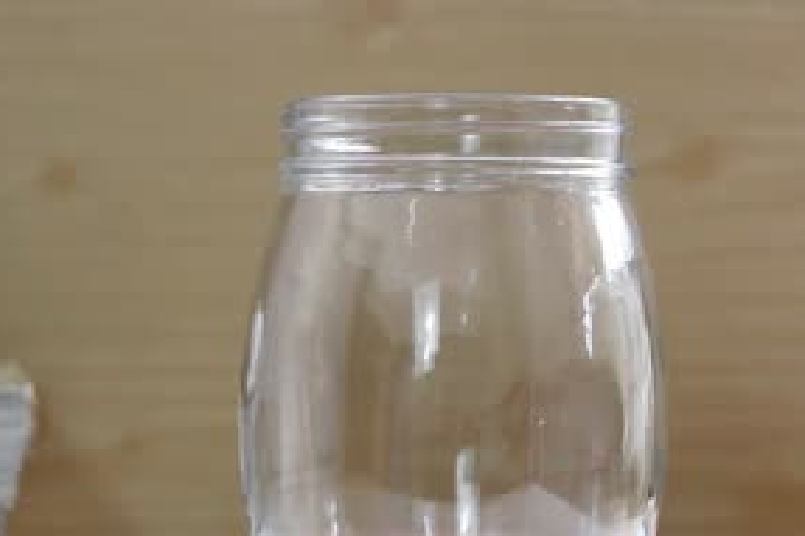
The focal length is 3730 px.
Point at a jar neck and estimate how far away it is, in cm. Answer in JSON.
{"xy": [452, 141], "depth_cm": 110.2}
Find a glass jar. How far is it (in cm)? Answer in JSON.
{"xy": [455, 399], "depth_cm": 108.6}
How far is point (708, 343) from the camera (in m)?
1.388
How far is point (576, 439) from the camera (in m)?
1.091
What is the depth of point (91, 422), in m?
1.415
